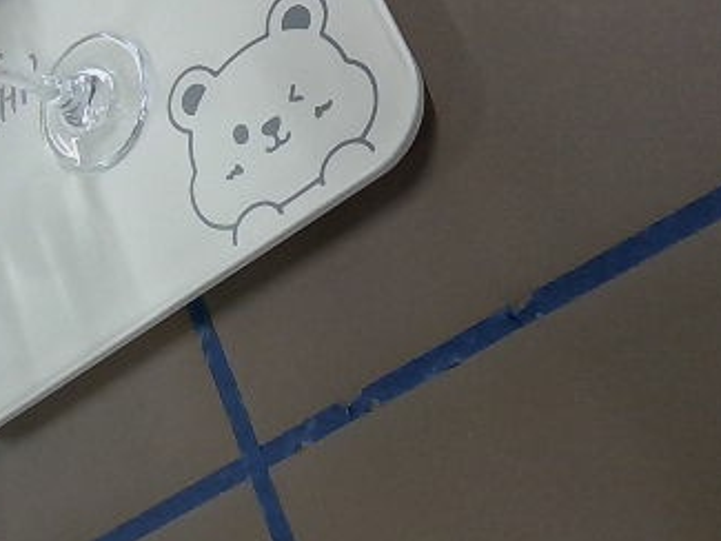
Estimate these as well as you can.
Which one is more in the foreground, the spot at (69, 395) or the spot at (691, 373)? the spot at (691, 373)
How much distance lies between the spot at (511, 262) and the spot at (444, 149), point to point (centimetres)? roughly 5.4 cm
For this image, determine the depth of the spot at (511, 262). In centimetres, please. roughly 38.4 cm
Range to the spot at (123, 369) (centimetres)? roughly 47.1 cm
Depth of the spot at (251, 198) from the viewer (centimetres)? roughly 44.3 cm
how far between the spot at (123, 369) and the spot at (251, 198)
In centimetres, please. roughly 10.3 cm
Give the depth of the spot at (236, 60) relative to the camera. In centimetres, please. roughly 45.6 cm
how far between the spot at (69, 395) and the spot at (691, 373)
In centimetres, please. roughly 28.5 cm
